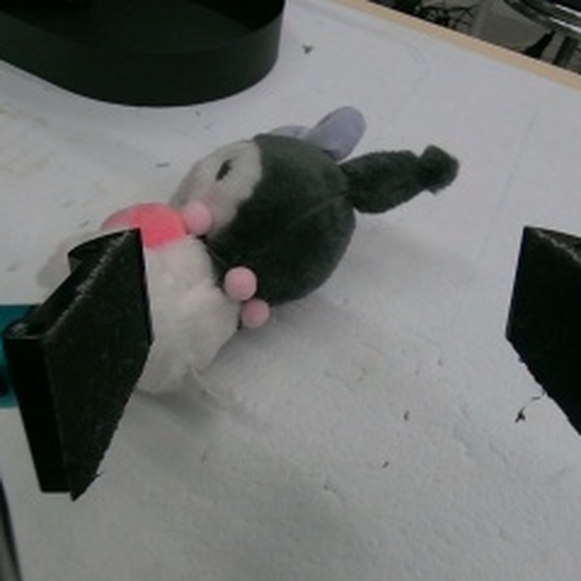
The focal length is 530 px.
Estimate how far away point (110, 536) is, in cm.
14.2
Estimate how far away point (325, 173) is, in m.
0.162
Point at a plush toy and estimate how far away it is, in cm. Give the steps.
Location: (248, 238)
Edge pixels: (212, 155), (309, 291)
Size in pixels = sqrt((309 - 212)^2 + (291 - 155)^2) = 167 px
Physical size: about 5.3 cm
Depth = focal length * physical size / size in pixels = 530 * 5.3 / 167 = 16.8 cm
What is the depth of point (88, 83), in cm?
26.6
